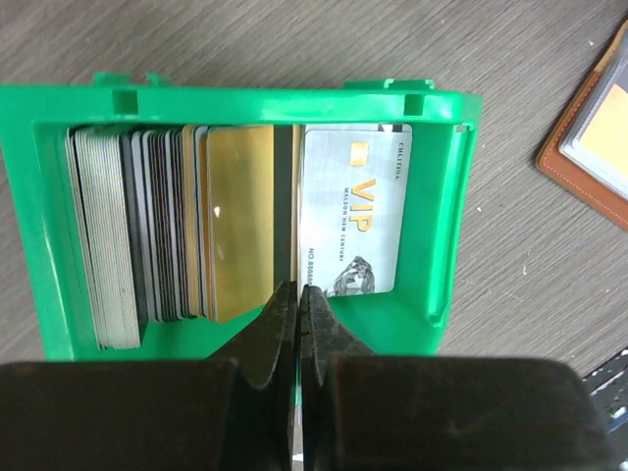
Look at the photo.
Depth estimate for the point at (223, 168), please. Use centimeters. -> About 16.8 cm from the camera.
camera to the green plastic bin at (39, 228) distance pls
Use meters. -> About 0.127 m from the camera.
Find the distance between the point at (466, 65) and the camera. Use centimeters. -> The camera is 21.9 cm from the point at (466, 65).
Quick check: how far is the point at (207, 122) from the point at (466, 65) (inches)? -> Somewhere around 6.1 in.
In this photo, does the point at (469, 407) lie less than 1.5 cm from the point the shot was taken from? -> Nope.
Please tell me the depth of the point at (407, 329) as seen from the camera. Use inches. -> That's 8.5 in.
